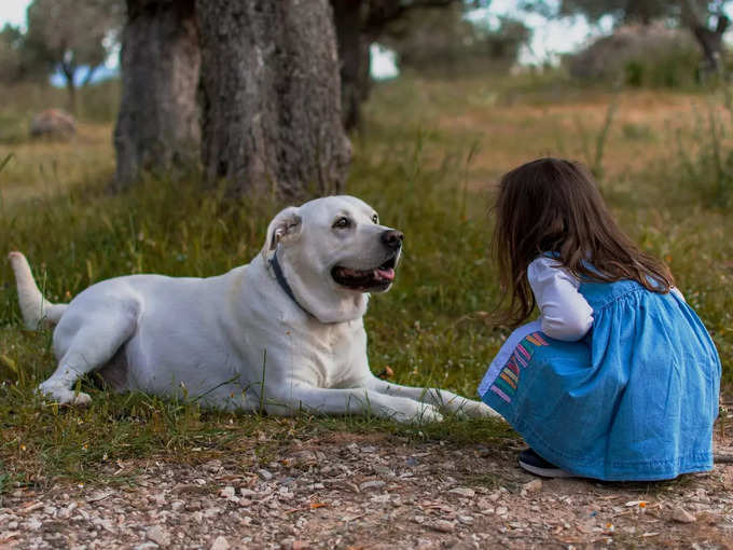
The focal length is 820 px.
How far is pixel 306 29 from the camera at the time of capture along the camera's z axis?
19.1 ft

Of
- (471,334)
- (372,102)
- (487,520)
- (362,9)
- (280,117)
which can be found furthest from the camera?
(372,102)

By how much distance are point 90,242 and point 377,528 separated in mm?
3560

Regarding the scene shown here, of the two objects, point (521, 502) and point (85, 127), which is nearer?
point (521, 502)

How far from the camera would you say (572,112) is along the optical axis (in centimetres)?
1270

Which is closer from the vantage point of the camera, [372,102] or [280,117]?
[280,117]

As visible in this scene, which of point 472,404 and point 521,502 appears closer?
point 521,502

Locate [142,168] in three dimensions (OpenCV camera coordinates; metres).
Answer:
(-2.03, -0.96, 7.45)

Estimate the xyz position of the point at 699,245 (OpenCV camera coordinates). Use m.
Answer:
(2.37, -0.21, 5.84)

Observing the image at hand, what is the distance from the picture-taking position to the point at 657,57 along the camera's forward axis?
51.0 ft

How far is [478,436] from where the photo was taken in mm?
3408

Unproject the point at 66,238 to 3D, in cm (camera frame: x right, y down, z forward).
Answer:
(-202, -24, 552)

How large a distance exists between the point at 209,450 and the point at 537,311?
2344 millimetres

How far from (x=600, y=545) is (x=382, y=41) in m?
19.4

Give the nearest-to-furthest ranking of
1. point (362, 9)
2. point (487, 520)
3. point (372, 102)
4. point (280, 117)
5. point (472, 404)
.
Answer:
point (487, 520) < point (472, 404) < point (280, 117) < point (362, 9) < point (372, 102)

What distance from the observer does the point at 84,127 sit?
1648 cm

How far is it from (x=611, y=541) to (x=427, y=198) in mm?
3942

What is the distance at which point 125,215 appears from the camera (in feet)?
18.6

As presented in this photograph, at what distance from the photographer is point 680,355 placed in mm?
2932

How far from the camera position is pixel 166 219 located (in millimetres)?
5598

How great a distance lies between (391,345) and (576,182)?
6.33 feet

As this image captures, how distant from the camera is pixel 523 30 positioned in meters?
23.2

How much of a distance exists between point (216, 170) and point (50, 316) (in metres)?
1.90
